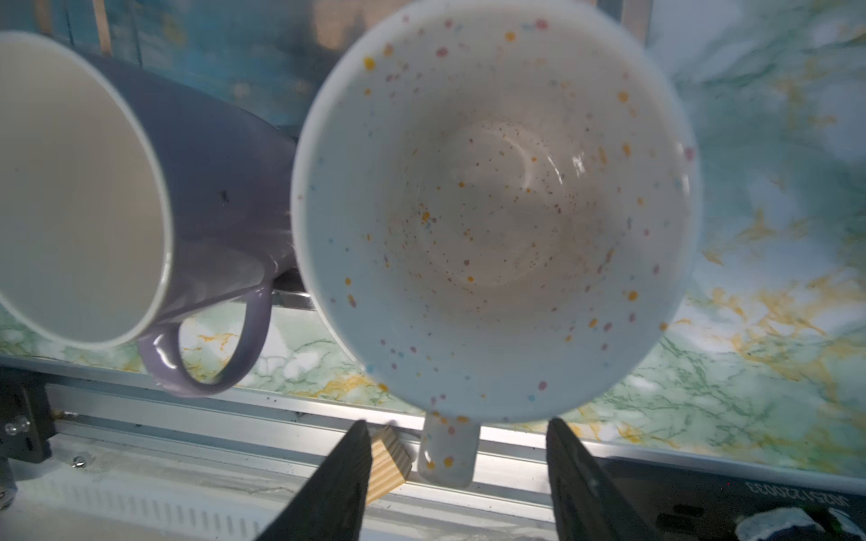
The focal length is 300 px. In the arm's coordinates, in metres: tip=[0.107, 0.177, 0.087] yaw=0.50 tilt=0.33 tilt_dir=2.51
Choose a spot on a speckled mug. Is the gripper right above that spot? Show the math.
Speckled mug: pixel (497, 185)
Where the gripper would land: (451, 436)
Error right in the image ≈ 0.013 m
Error up in the image ≈ 0.077 m
Image right, in the arm's axes = (cos(yaw), sin(yaw)) = (cos(0.50), sin(0.50)) = (0.878, 0.479)
Image up, in the arm's axes = (-sin(yaw), cos(yaw)) = (-0.479, 0.878)
Move = error right * image right + error up * image up = 0.013 * (0.878, 0.479) + 0.077 * (-0.479, 0.878) = (-0.025, 0.074) m
New position = tip + move = (0.107, 0.177) + (-0.025, 0.074) = (0.082, 0.251) m
Distance to move = sqrt((-0.025)^2 + 0.074^2) = 0.078 m
Lined up (within 0.02 m)? 0.078 >= 0.02, so no
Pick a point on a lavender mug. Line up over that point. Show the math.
Lavender mug: pixel (185, 226)
Where the gripper would land: (451, 436)
Error right in the image ≈ -0.078 m
Error up in the image ≈ 0.061 m
Image right, in the arm's axes = (cos(yaw), sin(yaw)) = (cos(0.50), sin(0.50)) = (0.878, 0.479)
Image up, in the arm's axes = (-sin(yaw), cos(yaw)) = (-0.479, 0.878)
Move = error right * image right + error up * image up = -0.078 * (0.878, 0.479) + 0.061 * (-0.479, 0.878) = (-0.098, 0.016) m
New position = tip + move = (0.107, 0.177) + (-0.098, 0.016) = (0.009, 0.193) m
Distance to move = sqrt((-0.098)^2 + 0.016^2) = 0.099 m
Lined up before moving (within 0.02 m)? 0.099 >= 0.02, so no
